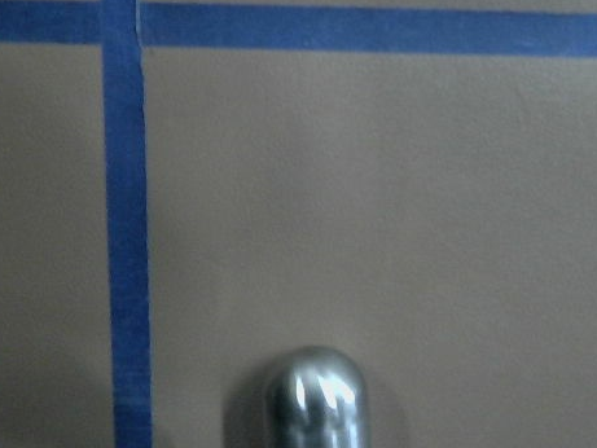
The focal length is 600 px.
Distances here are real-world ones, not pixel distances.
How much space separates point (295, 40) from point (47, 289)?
0.285 feet

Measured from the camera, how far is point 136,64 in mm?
142

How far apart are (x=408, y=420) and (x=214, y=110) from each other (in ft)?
0.300

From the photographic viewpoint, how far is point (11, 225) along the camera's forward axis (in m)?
0.152

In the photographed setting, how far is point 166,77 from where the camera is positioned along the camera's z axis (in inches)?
5.60

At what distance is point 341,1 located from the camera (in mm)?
136

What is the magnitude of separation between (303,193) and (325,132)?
16mm

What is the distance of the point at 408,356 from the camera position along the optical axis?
0.151 metres

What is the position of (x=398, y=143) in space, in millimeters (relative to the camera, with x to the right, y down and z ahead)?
(24, -19, 141)

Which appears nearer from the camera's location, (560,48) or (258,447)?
(560,48)

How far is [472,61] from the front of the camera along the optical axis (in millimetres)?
136

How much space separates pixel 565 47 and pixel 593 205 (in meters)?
0.038

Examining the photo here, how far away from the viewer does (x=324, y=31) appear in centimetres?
13.7

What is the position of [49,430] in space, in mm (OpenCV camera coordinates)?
(-64, 54, 162)

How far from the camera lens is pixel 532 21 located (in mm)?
133

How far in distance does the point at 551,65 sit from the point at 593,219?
0.126ft

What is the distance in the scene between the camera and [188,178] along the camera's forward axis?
0.146 m

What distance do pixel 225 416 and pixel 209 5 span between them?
0.333ft

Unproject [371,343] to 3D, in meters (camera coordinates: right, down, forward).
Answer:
(0.018, 0.030, 0.151)
